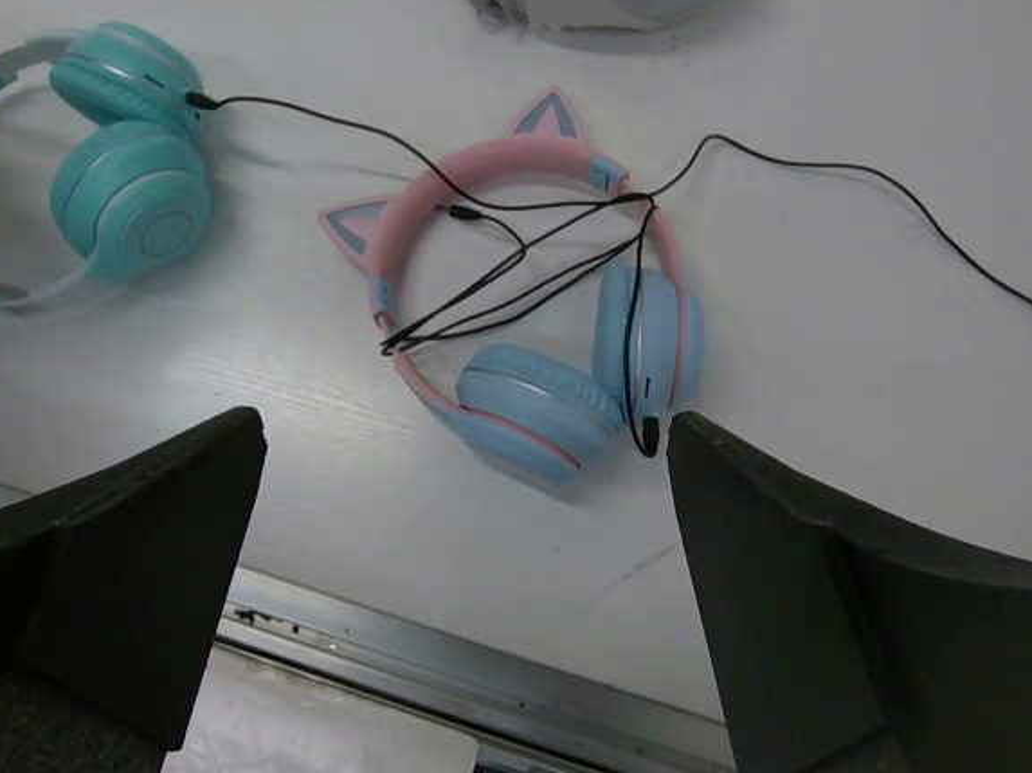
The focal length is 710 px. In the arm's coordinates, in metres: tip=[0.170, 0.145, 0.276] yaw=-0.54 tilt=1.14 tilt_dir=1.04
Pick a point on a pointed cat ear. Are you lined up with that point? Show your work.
Pointed cat ear: pixel (552, 116)
Where the gripper would land if lowered straight down: (493, 492)
Error right in the image ~ 0.036 m
Error up in the image ~ 0.227 m
Image right, in the arm's axes = (cos(yaw), sin(yaw)) = (cos(-0.54), sin(-0.54)) = (0.858, -0.514)
Image up, in the arm's axes = (-sin(yaw), cos(yaw)) = (0.514, 0.858)
Move = error right * image right + error up * image up = 0.036 * (0.858, -0.514) + 0.227 * (0.514, 0.858) = (0.148, 0.176) m
Goal = tip + move = (0.170, 0.145) + (0.148, 0.176) = (0.318, 0.321) m
Length of the move = sqrt(0.148**2 + 0.176**2) = 0.230 m
Lined up (within 0.02 m)? 0.230 >= 0.02, so no
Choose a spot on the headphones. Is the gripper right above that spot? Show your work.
Headphones: pixel (132, 204)
Where the gripper would land if lowered straight down: (493, 492)
Error right in the image ~ -0.193 m
Error up in the image ~ 0.147 m
Image right, in the arm's axes = (cos(yaw), sin(yaw)) = (cos(-0.54), sin(-0.54)) = (0.858, -0.514)
Image up, in the arm's axes = (-sin(yaw), cos(yaw)) = (0.514, 0.858)
Move = error right * image right + error up * image up = -0.193 * (0.858, -0.514) + 0.147 * (0.514, 0.858) = (-0.090, 0.225) m
Goal = tip + move = (0.170, 0.145) + (-0.090, 0.225) = (0.080, 0.370) m
Length of the move = sqrt((-0.090)**2 + 0.225**2) = 0.242 m
Lined up (within 0.02 m)? 0.242 >= 0.02, so no
